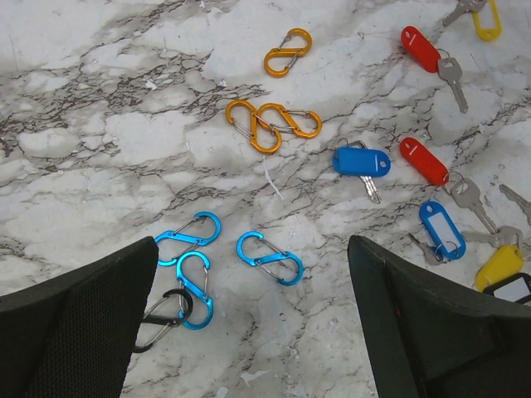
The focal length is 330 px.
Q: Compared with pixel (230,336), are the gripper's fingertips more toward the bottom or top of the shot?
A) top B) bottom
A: A
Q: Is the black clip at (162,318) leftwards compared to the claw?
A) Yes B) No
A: A
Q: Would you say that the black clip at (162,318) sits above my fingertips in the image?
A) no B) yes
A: A
